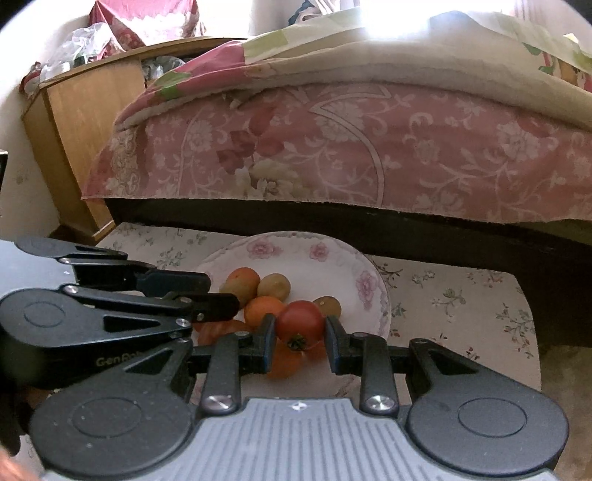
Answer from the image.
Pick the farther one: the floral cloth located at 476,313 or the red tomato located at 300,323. floral cloth
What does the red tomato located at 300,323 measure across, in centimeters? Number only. 2.5
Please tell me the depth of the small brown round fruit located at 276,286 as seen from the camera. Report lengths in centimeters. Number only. 22.3
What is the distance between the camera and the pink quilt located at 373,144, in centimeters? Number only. 21.9
